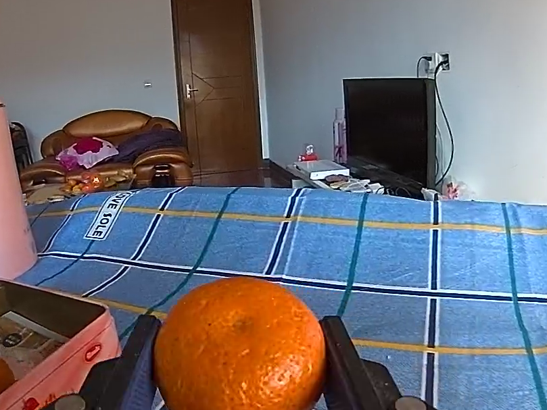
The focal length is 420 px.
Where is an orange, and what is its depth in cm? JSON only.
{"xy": [240, 349], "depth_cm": 9.4}
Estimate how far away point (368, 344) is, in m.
0.283
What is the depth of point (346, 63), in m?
2.408
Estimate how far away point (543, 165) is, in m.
1.070
